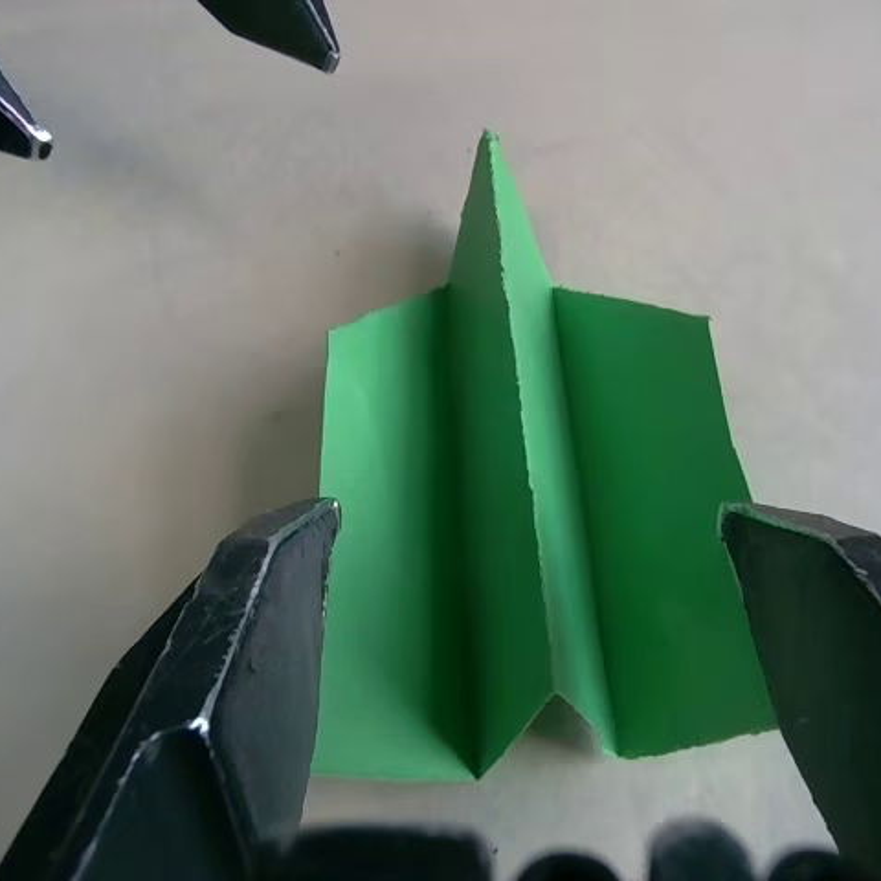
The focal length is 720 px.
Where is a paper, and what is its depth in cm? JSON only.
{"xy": [533, 467], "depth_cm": 12.4}
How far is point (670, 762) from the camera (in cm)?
12.2
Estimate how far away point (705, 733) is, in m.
0.11
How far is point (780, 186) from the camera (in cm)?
20.5
